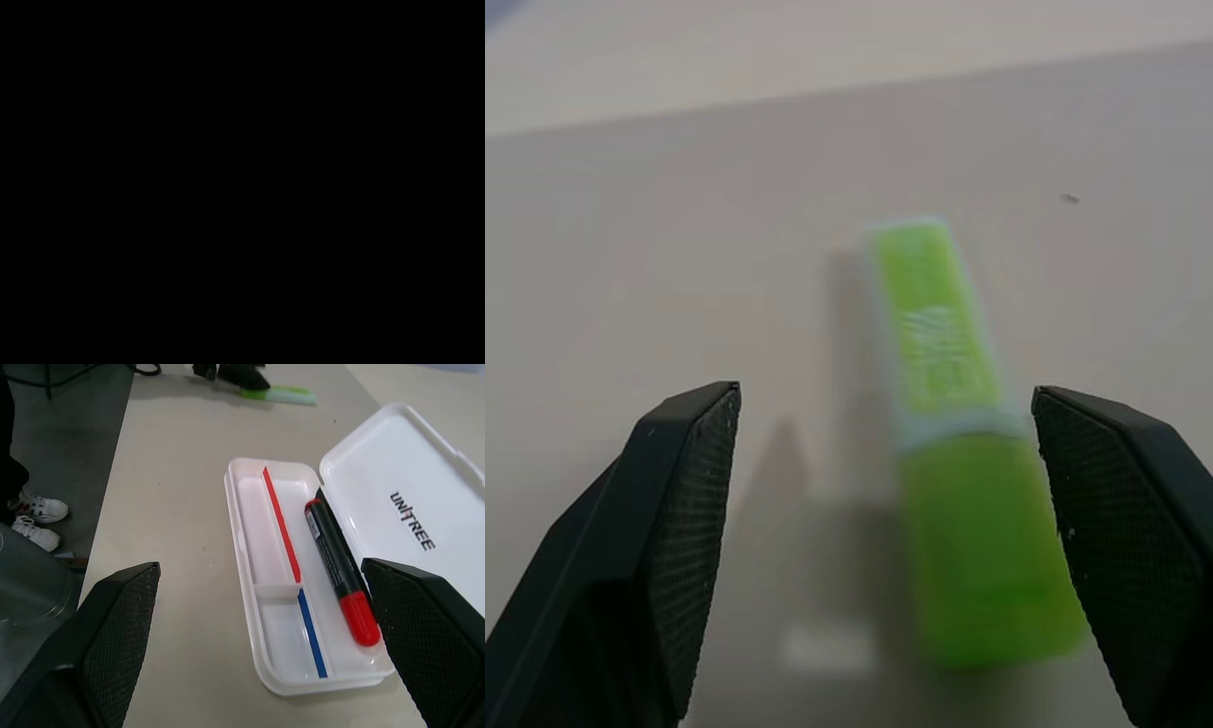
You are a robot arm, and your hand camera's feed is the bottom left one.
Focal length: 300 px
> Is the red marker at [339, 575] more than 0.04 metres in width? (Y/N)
N.
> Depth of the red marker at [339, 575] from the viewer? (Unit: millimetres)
Approximately 229 millimetres.
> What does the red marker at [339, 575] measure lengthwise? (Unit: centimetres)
Approximately 12.7 centimetres.
